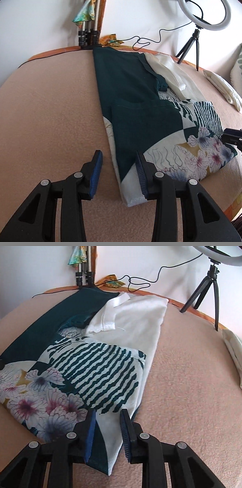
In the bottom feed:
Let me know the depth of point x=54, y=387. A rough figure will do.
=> approximately 12 centimetres
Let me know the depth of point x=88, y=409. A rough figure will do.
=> approximately 11 centimetres
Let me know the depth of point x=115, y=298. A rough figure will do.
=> approximately 26 centimetres
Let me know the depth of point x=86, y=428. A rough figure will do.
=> approximately 8 centimetres
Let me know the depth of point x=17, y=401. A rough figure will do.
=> approximately 10 centimetres
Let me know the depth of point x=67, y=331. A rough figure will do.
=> approximately 19 centimetres
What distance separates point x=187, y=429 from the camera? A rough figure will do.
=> approximately 11 centimetres
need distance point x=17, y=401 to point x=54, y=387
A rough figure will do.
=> approximately 5 centimetres
